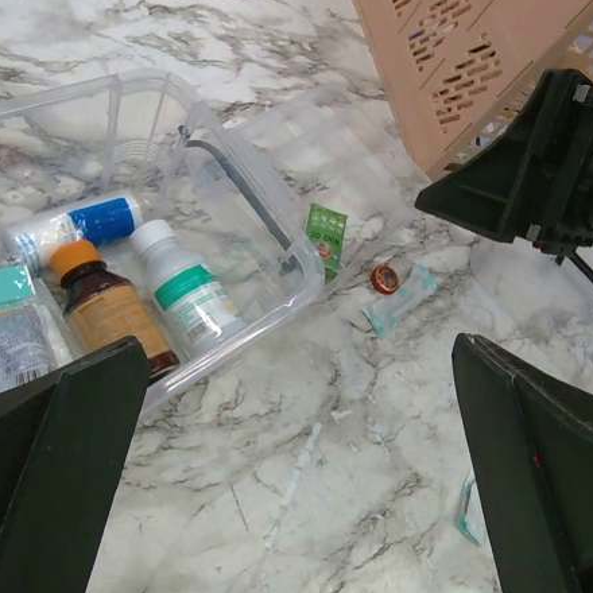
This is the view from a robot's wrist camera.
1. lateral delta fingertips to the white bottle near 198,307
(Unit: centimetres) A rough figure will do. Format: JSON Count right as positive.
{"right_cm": -7}
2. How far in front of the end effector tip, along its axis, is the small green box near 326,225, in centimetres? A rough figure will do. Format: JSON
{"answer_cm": 23}
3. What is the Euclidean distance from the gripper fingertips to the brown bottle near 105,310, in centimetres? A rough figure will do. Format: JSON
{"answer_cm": 20}
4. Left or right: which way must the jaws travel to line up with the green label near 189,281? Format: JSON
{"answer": "left"}
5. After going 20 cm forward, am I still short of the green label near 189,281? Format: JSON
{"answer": false}
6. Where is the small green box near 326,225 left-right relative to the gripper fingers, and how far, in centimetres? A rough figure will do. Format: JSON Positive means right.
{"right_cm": 1}
